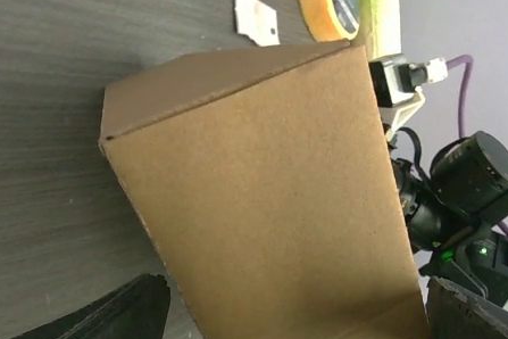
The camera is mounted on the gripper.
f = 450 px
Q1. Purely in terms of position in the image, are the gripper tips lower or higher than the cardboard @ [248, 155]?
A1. lower

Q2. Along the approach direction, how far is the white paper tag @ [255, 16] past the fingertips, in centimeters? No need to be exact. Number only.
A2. 38

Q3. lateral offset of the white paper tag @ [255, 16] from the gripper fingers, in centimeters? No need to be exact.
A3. left: 5

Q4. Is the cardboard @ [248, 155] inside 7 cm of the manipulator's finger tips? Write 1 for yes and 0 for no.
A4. 1

